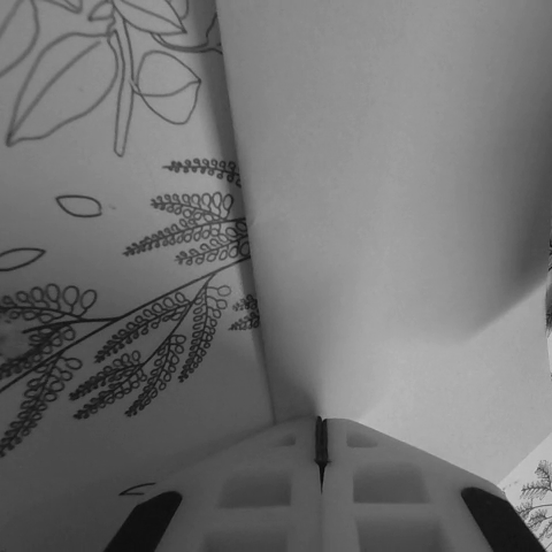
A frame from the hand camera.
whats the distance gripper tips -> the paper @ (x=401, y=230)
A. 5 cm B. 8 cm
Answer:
A
